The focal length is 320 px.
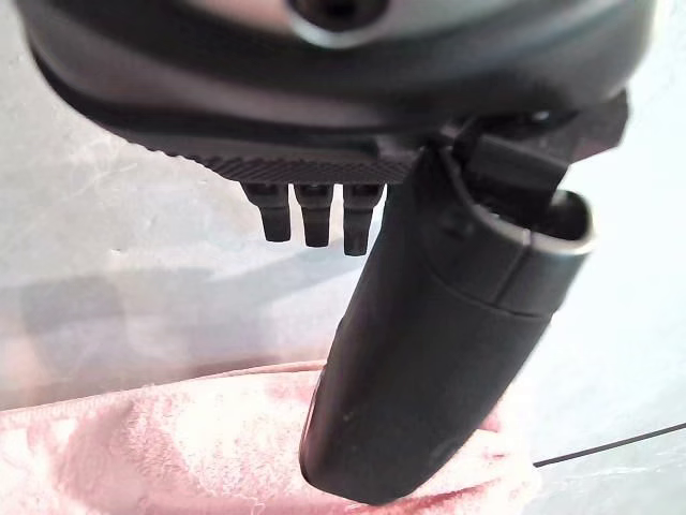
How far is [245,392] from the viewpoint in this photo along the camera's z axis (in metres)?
0.198

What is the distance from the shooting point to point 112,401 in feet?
0.609

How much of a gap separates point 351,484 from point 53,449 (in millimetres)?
193

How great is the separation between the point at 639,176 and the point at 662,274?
0.100m

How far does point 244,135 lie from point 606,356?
14.82 inches

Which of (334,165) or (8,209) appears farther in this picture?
(8,209)

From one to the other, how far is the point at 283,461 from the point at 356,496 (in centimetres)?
10.9

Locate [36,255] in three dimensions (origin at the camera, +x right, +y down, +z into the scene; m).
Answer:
(-0.190, -0.009, 0.197)

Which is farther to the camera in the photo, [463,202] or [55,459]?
[55,459]

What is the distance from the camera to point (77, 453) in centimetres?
17.8

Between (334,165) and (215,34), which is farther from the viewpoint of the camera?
(334,165)

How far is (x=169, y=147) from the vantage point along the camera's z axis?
0.188ft

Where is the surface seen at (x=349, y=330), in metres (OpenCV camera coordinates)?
(0.001, 0.013, 0.068)

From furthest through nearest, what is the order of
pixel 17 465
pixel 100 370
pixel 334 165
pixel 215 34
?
pixel 100 370 → pixel 17 465 → pixel 334 165 → pixel 215 34

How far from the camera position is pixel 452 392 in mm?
57

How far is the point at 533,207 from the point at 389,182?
3.2cm

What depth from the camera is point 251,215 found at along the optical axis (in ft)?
0.712

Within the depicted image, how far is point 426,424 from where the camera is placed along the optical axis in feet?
0.207

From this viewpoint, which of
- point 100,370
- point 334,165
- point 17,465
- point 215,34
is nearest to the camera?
point 215,34

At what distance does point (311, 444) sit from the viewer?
0.090 metres

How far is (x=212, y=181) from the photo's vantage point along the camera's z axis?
0.683 feet

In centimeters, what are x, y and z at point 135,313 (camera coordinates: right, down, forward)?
(-13.8, 2.9, 21.3)
